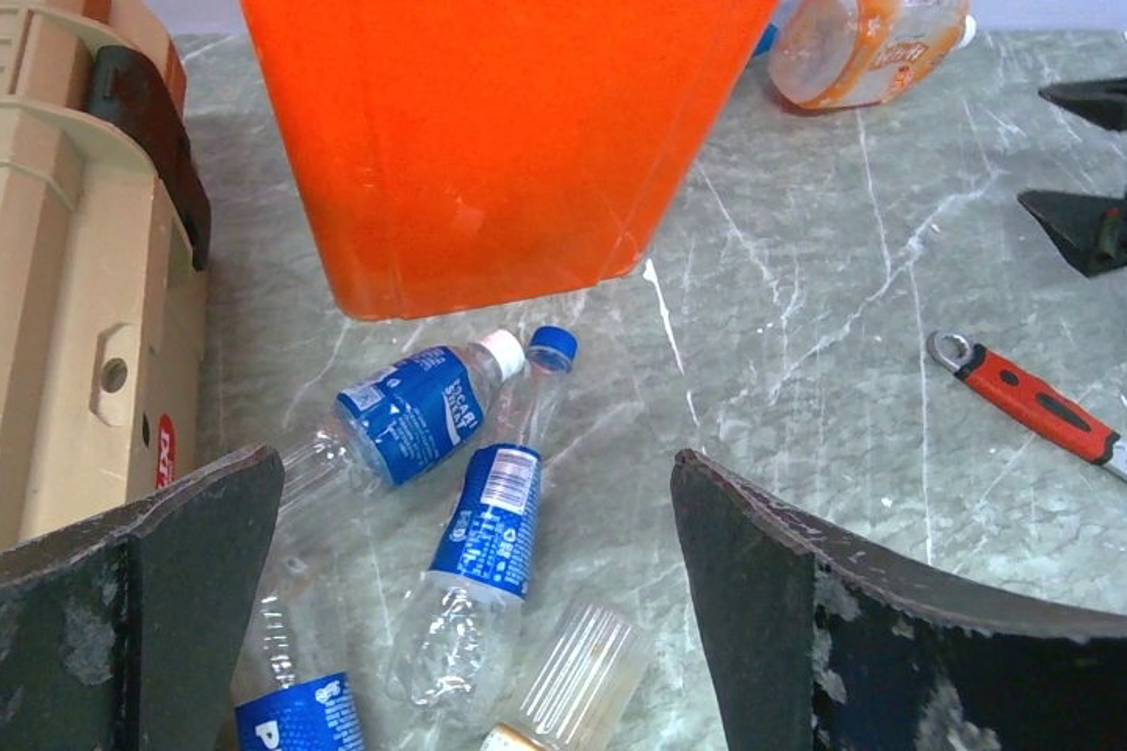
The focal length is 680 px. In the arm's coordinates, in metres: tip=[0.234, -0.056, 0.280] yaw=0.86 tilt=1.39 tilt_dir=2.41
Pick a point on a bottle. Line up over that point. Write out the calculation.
Bottle: pixel (460, 625)
Going straight down, the gripper lands at: (443, 622)
Error right in the image ≈ 0.009 m
Error up in the image ≈ -0.001 m
Image right, in the arm's axes = (cos(yaw), sin(yaw)) = (cos(0.86), sin(0.86)) = (0.652, 0.758)
Image up, in the arm's axes = (-sin(yaw), cos(yaw)) = (-0.758, 0.652)
Move = error right × image right + error up × image up = 0.009 × (0.652, 0.758) + (-0.001) × (-0.758, 0.652) = (0.007, 0.006) m
Target = tip + move = (0.234, -0.056) + (0.007, 0.006) = (0.241, -0.050) m
Distance to move = √(0.007² + 0.006²) = 0.009 m
Lined up to begin with (within 0.02 m)? 0.009 < 0.02, so yes
